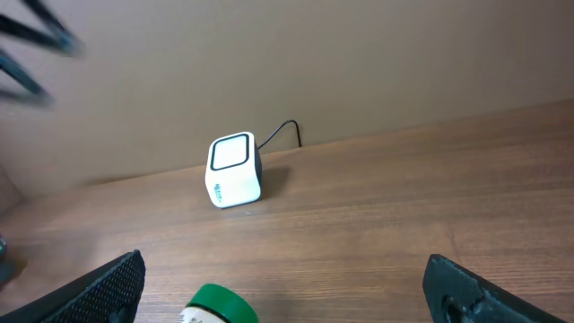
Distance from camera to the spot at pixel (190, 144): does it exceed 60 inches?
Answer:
no
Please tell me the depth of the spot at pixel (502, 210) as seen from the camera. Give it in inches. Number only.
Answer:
12.9
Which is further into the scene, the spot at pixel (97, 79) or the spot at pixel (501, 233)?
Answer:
spot at pixel (97, 79)
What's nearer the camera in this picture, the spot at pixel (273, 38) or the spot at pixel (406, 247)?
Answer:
spot at pixel (406, 247)
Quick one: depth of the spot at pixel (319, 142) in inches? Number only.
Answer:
24.9
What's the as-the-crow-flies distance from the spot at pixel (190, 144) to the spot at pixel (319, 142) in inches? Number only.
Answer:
12.0
